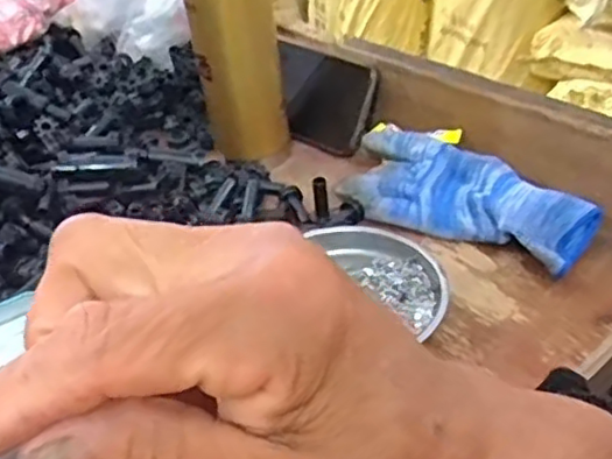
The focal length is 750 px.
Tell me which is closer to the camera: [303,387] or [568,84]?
[303,387]

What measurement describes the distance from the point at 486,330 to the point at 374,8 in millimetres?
1708

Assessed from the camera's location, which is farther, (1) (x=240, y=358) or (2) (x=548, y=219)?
(2) (x=548, y=219)

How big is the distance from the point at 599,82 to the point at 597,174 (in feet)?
4.601

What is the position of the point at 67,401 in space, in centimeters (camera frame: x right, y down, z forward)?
(-4.7, 3.4, 14.4)

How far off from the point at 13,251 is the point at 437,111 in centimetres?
33.5

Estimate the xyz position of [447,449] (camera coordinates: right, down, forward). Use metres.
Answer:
(0.032, 0.050, 0.165)

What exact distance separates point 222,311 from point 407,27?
2019 mm

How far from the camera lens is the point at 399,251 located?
51.6 centimetres

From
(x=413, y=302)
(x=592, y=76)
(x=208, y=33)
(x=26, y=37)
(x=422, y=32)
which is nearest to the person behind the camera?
(x=413, y=302)

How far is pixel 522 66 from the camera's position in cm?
188.6

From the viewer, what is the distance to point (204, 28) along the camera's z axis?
1.881 ft

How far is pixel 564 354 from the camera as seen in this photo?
0.445m

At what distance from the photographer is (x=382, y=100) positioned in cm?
63.8

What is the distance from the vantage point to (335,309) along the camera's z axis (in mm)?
149

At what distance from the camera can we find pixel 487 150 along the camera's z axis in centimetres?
58.6

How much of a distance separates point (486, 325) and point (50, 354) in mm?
366

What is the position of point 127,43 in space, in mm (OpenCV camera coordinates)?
(-166, -170, 720)

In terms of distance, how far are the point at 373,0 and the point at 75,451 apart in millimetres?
1999

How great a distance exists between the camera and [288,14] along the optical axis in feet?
7.936

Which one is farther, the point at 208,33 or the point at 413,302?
the point at 208,33

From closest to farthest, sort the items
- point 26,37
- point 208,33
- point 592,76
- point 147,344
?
1. point 147,344
2. point 208,33
3. point 26,37
4. point 592,76

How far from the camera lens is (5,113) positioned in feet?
1.975
